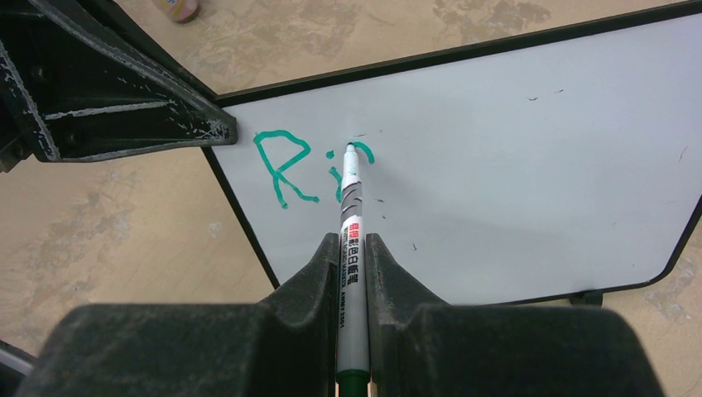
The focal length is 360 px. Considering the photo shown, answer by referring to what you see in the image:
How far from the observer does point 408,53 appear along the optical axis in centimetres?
39.7

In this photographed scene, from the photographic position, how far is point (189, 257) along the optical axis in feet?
1.212

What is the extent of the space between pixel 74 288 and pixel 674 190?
534 millimetres

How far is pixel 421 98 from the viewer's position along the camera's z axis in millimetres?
185

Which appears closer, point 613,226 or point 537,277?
point 613,226

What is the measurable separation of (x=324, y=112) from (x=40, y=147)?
5.18 inches

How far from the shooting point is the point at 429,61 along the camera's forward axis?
173 mm

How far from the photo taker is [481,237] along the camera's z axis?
24.7 cm

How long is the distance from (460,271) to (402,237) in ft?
0.189

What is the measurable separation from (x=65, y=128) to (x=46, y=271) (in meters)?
0.323

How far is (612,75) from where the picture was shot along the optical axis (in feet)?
0.589

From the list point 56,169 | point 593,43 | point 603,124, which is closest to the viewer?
point 593,43

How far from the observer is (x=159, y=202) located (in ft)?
1.284

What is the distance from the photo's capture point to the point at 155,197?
394mm

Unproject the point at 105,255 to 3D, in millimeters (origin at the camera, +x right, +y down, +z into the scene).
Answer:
(-272, 55, 384)

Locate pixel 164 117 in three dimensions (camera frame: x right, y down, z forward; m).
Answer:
(-0.096, -0.043, 0.177)

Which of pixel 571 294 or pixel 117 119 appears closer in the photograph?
pixel 117 119

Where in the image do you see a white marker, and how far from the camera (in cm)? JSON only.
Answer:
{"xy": [351, 207], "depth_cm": 15.9}
